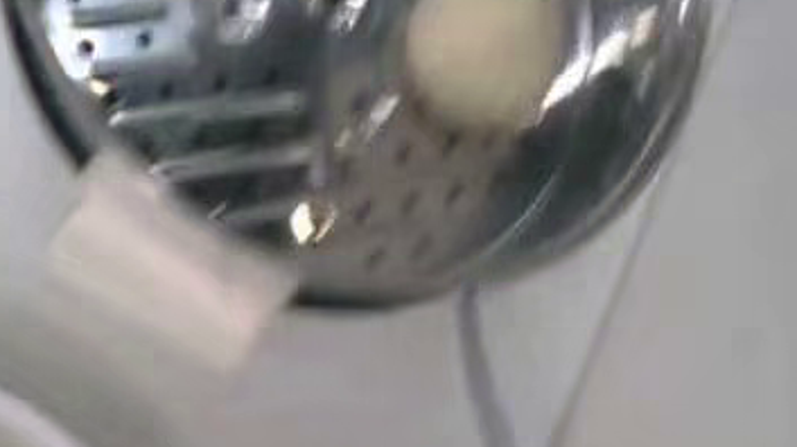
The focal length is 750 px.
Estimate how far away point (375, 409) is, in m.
0.497
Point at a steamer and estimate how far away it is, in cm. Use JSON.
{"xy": [256, 143], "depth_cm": 33.4}
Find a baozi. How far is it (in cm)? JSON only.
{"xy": [484, 39], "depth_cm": 32.2}
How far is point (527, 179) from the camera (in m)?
0.364
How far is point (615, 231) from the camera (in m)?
0.558
